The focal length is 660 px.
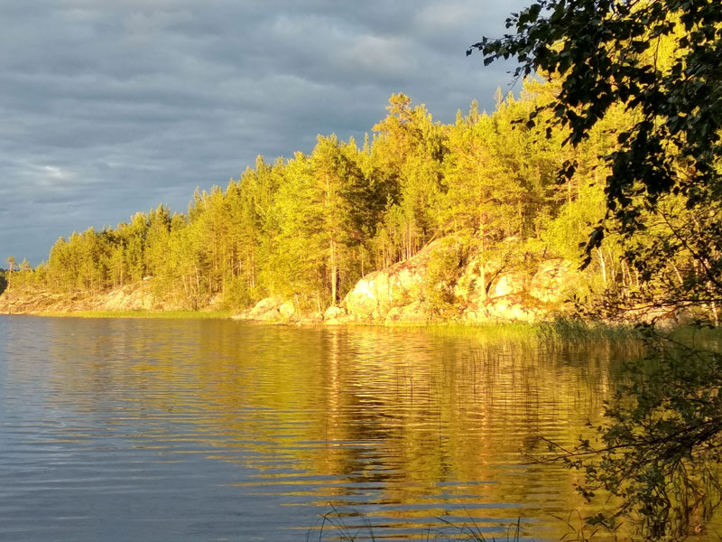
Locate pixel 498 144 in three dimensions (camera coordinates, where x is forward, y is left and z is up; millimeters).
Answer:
(70750, -14796, 13535)

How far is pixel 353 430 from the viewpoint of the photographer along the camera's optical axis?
55.6ft

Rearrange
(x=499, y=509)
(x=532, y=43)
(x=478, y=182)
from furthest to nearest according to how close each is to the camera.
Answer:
(x=478, y=182)
(x=499, y=509)
(x=532, y=43)

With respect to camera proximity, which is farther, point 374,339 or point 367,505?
point 374,339

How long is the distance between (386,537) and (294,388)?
51.9 ft

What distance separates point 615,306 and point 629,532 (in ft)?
10.9

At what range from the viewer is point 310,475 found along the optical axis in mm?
12594

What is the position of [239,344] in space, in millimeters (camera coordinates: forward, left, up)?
(47938, 8842, -5358)

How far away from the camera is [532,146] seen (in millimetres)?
72500

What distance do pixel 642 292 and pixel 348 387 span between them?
702 inches

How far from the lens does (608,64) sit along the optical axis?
5531 mm

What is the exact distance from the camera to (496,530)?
30.8 feet

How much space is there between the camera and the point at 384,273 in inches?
2938

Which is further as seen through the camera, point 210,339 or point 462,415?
point 210,339

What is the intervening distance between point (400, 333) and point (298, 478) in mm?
43812

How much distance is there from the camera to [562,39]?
6.02m

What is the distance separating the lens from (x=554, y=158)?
68.1 metres

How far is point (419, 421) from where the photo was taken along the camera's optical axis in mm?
18000

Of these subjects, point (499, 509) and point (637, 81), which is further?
point (499, 509)

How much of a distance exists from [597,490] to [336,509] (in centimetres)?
461

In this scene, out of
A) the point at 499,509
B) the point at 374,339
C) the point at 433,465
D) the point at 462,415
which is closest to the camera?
the point at 499,509

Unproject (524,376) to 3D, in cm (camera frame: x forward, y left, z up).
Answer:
(2648, -659, -423)

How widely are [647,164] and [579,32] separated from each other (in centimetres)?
126
